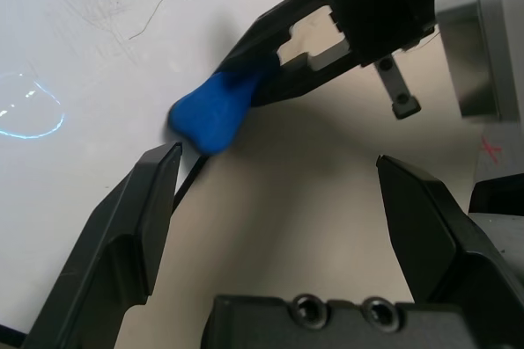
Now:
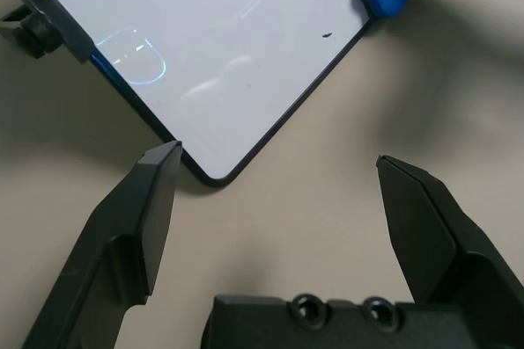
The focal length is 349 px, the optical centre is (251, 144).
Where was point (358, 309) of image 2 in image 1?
on the gripper
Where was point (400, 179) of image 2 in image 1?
on the gripper
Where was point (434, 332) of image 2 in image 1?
on the gripper
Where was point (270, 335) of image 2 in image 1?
on the gripper
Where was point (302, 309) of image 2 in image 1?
on the gripper
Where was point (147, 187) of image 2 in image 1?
on the gripper
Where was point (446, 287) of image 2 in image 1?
on the gripper
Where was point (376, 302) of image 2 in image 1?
on the gripper
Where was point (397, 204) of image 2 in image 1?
on the gripper
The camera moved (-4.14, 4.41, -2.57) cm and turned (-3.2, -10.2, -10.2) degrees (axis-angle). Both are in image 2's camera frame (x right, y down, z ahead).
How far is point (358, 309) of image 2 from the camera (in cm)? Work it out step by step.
Match in image 1: it moves with the camera, so can't triangulate
Estimated depth ≈ 6.1 cm
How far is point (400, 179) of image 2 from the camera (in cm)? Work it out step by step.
Match in image 1: it moves with the camera, so can't triangulate
Estimated depth ≈ 10.9 cm
